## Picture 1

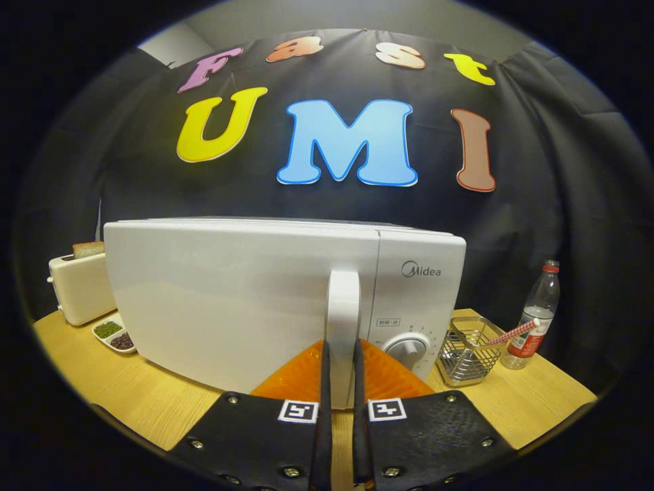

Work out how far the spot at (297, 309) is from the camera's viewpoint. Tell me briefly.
It's about 5.9 inches away.
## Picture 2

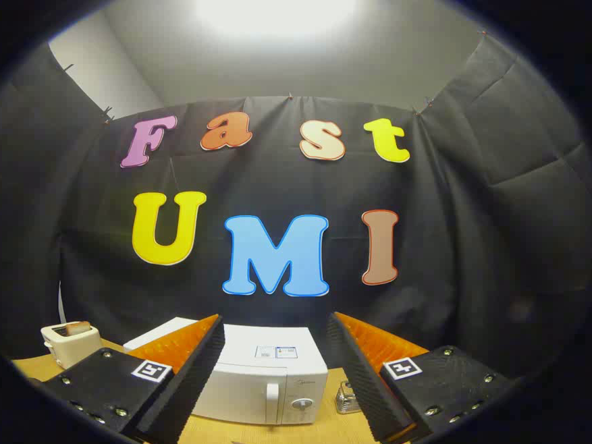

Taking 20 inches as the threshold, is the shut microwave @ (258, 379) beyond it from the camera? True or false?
False.
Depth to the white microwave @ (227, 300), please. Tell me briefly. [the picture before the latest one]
It's about 6.0 inches away.
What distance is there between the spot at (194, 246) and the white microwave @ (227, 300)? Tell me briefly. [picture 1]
Somewhere around 2.1 inches.
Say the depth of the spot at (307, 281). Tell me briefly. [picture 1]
About 5.8 inches from the camera.
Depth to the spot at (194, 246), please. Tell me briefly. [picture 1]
Roughly 5.9 inches from the viewpoint.
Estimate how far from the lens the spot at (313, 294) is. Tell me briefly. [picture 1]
About 5.8 inches from the camera.
